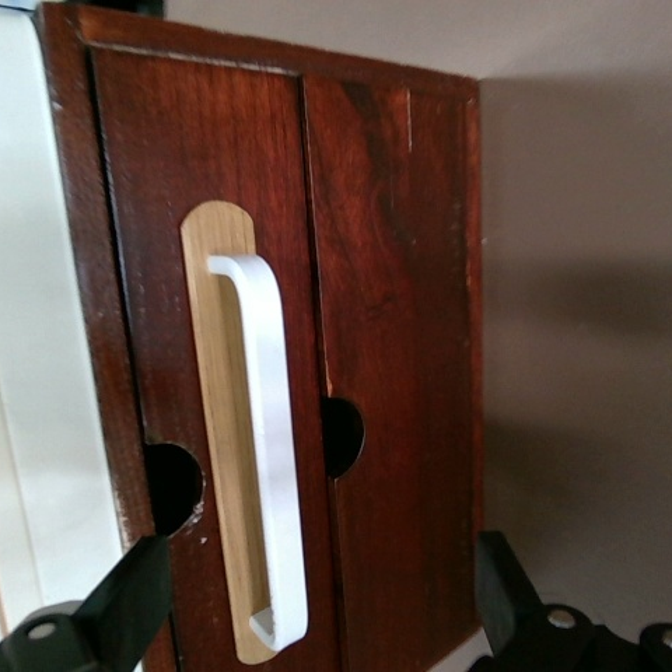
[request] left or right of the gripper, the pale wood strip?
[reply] left
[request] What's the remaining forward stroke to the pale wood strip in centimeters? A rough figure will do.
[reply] roughly 6 centimeters
